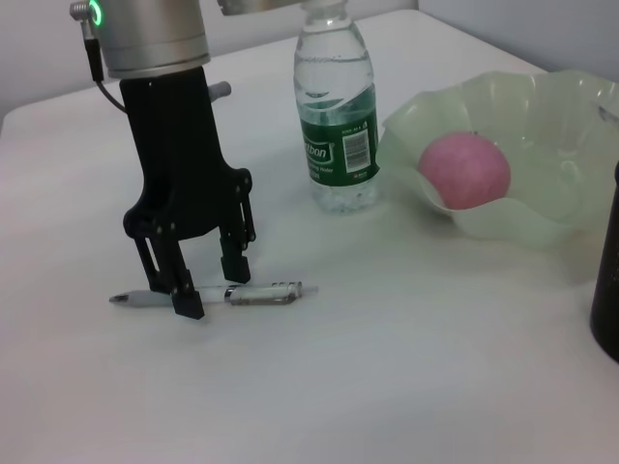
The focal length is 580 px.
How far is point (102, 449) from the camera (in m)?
0.327
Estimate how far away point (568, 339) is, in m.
0.343
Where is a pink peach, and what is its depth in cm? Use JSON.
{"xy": [464, 171], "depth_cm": 41.5}
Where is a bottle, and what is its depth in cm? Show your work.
Position in the image: (334, 116)
Edge pixels: (297, 109), (375, 102)
Size in the image = √((375 − 297)² + (109 − 102)²) = 78 px
Actual size ≈ 5.8 cm
Depth = focal length × actual size / size in the image = 580 × 5.8 / 78 = 43.1 cm
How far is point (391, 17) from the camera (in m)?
0.861
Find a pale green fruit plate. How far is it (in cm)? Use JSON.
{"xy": [551, 107], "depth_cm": 49.7}
